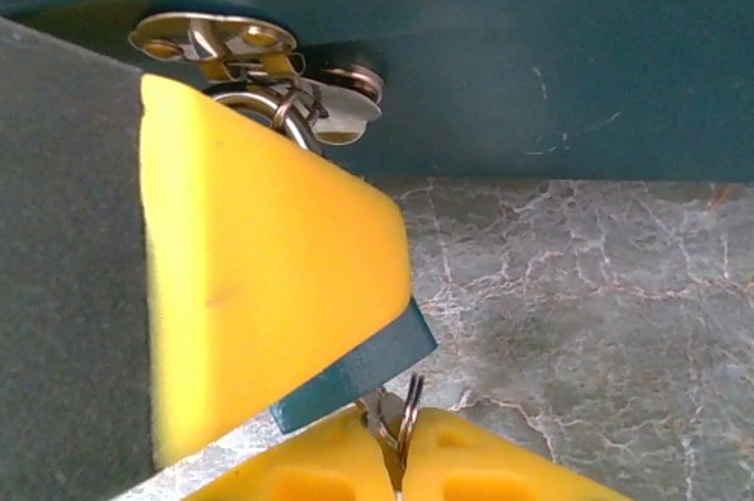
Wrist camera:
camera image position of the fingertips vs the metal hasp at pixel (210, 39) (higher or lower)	Lower.
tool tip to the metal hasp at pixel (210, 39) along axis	0.4 in.
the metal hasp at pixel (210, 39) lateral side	Left.
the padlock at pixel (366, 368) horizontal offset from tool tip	Left by 0.2 in.
